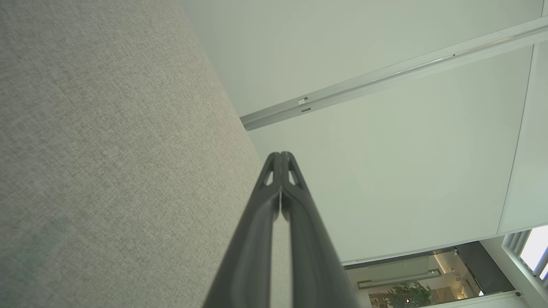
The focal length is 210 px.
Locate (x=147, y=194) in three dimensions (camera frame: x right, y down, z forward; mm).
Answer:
(-109, 42, 179)

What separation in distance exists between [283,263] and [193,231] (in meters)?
0.269

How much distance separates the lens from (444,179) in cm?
86.5

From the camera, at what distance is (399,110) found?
73.1 cm

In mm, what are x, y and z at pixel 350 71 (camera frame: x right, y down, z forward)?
(245, -242, 667)

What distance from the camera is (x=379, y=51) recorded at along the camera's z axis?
2.077 feet

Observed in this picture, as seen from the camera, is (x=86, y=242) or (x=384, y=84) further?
(x=384, y=84)

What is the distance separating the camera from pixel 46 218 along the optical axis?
0.116 metres

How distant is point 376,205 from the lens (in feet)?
3.161

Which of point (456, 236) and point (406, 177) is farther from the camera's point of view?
point (456, 236)

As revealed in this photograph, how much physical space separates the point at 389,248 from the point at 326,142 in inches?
30.10

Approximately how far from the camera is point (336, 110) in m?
0.747

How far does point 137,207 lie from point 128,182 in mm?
21

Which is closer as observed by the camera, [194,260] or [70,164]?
[70,164]

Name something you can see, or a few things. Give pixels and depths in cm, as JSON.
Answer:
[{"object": "metal rail", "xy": [385, 77], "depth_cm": 67.6}]

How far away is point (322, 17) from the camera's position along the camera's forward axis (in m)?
0.596

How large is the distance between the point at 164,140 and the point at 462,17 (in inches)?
32.56

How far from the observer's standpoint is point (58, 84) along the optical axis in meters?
0.136
